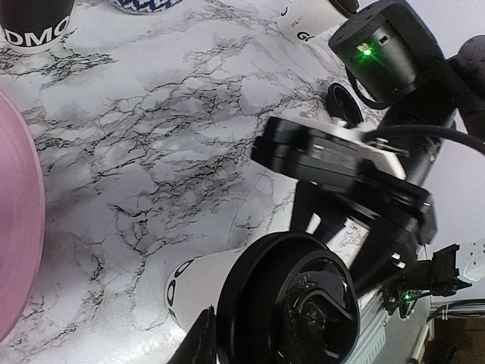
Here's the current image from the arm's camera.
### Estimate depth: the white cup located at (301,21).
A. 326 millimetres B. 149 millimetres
A

